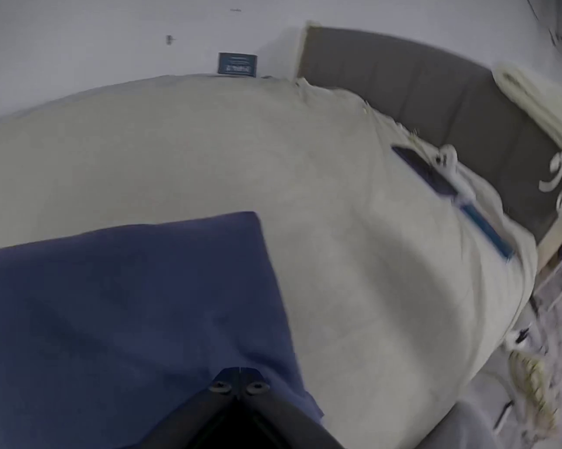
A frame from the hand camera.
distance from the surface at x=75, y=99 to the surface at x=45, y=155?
roughly 36.3 cm
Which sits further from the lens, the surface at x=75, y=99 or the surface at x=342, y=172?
Probably the surface at x=75, y=99.
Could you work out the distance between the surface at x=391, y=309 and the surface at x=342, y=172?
Looks like 20.0 cm.
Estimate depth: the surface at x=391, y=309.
It's about 18.3 cm away.
